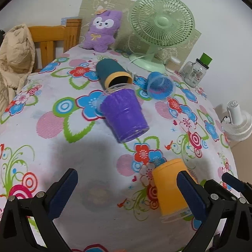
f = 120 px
line length the blue cup at x=161, y=85 to point x=122, y=204: 33.9 centimeters
the teal cup at x=113, y=72 depth: 24.5 centimeters
distance between the purple cup at x=124, y=114 and the teal cup at x=113, y=72: 12.5 centimeters
the purple cup at x=124, y=114 or the orange cup at x=169, y=188 in front: The orange cup
point x=122, y=204 distance from viewpoint: 14.6 centimeters
estimated depth of the blue cup at x=161, y=85: 35.2 centimeters
distance the bench at x=47, y=53 to the orange cup at x=169, y=188: 78.7 centimeters
which nearer point x=124, y=165 or the bench at x=47, y=53: Point x=124, y=165
